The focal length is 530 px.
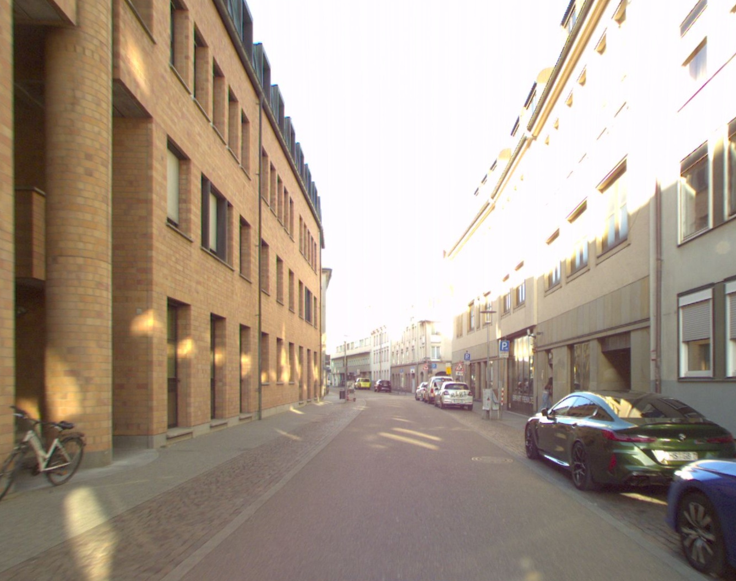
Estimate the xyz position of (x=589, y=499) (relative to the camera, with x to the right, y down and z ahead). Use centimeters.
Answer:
(280, 258, 621)

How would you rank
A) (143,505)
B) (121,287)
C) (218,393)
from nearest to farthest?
(143,505) < (121,287) < (218,393)

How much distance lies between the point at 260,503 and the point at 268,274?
17730 millimetres

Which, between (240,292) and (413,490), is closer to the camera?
(413,490)

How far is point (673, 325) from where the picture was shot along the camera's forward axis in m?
10.6

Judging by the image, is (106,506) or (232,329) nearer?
(106,506)

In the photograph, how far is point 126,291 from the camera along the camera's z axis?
12.2 metres

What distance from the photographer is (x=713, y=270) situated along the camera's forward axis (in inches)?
368

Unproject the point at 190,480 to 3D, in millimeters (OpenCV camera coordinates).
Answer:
(-2800, 2975, 8314)

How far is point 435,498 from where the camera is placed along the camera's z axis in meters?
6.16

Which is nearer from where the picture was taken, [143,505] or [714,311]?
[143,505]

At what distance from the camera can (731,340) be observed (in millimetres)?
8726

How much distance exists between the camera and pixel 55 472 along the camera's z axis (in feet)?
24.2

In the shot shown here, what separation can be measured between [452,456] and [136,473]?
17.9 ft

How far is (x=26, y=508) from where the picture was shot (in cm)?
648

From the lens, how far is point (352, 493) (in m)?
6.61

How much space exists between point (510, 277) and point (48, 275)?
22004mm

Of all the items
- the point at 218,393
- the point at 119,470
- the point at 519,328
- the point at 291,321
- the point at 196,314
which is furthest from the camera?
the point at 291,321

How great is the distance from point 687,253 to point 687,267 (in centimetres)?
27

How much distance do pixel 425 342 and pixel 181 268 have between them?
4575cm

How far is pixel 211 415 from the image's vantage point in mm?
15312

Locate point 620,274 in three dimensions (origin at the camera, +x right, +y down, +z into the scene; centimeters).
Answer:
(659, -40, 1368)

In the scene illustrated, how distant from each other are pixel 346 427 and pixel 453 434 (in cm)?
438
